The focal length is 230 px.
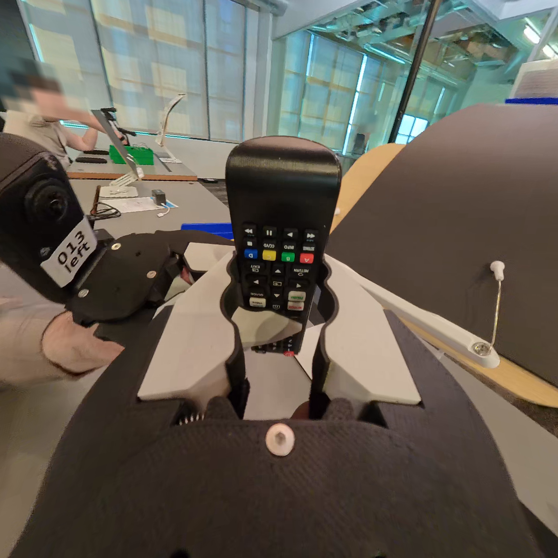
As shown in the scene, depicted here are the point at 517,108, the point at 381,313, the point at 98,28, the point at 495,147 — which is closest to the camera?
the point at 381,313

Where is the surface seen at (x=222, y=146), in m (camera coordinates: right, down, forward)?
(-1.112, -2.617, 4.628)

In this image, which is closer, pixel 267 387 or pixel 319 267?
pixel 319 267

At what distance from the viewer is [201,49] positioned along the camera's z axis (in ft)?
12.657

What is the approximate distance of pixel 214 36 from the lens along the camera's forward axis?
3.846m

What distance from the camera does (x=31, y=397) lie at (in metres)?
0.290

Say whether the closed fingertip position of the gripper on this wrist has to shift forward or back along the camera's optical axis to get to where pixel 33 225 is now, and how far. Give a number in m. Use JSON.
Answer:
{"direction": "back", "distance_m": 0.042}

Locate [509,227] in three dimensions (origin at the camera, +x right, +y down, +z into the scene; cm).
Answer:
(24.0, -5.3, 24.3)

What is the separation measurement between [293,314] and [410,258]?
0.656ft

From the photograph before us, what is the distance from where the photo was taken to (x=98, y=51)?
10.961 feet

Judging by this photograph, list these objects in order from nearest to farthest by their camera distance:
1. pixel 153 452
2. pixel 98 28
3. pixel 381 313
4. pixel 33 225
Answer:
pixel 153 452
pixel 381 313
pixel 33 225
pixel 98 28

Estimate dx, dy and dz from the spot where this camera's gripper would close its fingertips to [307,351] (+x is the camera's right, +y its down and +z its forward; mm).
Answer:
(49, 139, 249)

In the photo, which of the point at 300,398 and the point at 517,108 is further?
the point at 517,108

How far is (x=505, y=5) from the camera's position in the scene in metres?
2.552

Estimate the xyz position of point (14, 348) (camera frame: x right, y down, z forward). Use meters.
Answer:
(-0.224, 0.059, 0.198)

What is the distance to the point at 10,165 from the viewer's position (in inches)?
3.77

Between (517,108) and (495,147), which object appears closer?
(495,147)

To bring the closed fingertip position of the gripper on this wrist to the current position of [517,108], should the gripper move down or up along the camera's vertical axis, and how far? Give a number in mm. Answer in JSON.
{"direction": "up", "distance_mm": 253}

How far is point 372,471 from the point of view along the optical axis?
4.5 centimetres

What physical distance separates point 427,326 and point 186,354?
0.232 metres

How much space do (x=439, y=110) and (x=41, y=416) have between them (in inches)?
268.25

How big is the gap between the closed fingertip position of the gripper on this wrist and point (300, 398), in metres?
0.257

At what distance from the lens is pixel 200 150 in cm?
447.0

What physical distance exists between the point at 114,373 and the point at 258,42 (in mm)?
5816

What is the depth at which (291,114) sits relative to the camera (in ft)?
16.231

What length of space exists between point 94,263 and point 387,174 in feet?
1.204

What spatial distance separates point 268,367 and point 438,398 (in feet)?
1.086
